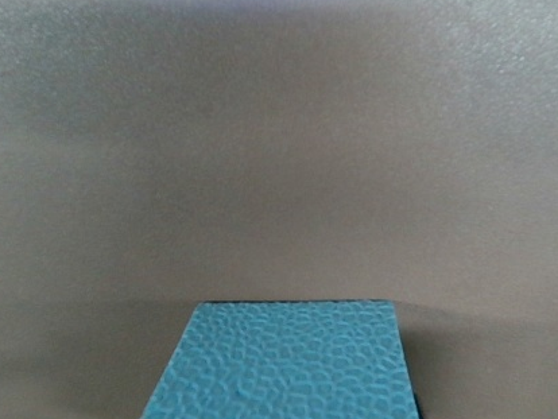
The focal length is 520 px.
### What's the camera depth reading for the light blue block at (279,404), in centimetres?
11.4 centimeters, roughly.

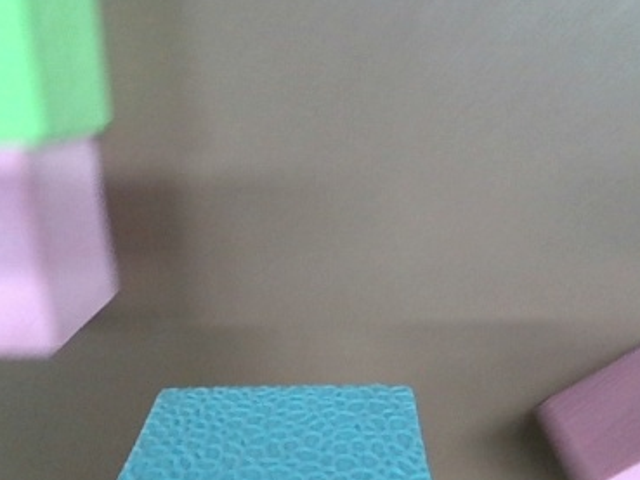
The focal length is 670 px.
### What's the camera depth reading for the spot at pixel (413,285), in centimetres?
25.3 centimeters, roughly.

